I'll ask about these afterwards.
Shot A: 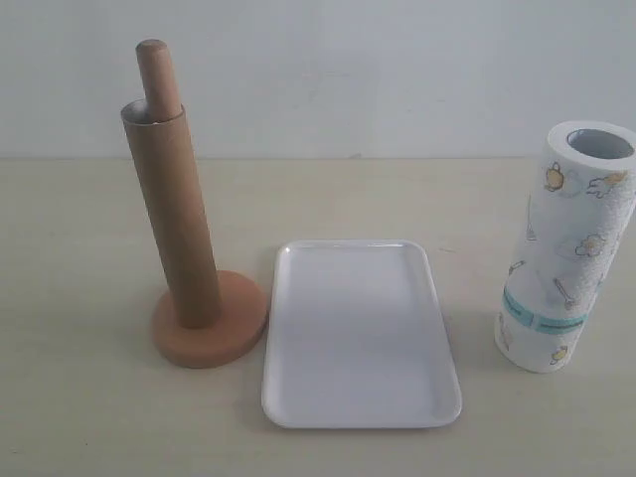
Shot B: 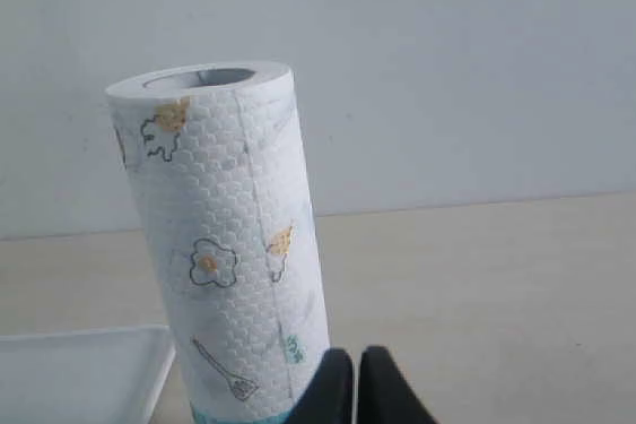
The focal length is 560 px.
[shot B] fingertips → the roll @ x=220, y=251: 14cm
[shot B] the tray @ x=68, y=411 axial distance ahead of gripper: 25cm
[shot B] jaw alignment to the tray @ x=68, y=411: 21cm to the left and 19cm down
